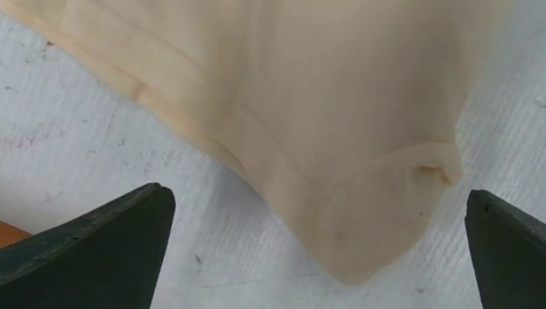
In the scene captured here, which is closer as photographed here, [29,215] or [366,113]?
[366,113]

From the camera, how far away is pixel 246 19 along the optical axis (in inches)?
7.61

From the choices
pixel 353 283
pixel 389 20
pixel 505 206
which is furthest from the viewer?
pixel 353 283

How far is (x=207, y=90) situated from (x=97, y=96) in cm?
4.5

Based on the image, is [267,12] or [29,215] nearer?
[267,12]

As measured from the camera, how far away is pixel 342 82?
0.192 meters

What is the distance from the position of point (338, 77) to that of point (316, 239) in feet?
0.215

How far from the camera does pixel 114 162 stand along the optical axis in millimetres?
212

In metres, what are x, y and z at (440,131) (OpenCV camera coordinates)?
(0.065, -0.009, 0.189)

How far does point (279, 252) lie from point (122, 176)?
7.1 centimetres

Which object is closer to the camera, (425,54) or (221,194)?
(425,54)

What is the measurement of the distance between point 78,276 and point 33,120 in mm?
132

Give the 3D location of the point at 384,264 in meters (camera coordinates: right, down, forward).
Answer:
(0.046, 0.044, 0.202)

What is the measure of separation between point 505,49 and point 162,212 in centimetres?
13.5

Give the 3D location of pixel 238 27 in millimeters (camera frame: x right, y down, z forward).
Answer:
(-13, -49, 195)

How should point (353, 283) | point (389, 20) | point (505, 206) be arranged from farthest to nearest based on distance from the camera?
point (353, 283), point (389, 20), point (505, 206)

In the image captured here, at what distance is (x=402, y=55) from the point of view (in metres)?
0.186

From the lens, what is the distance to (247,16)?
19.3 centimetres

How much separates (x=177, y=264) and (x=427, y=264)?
0.103 meters

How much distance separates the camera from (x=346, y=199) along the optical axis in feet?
0.655

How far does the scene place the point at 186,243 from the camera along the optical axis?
214 millimetres

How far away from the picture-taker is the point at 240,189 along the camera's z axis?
0.206 metres

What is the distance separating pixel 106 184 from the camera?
215mm
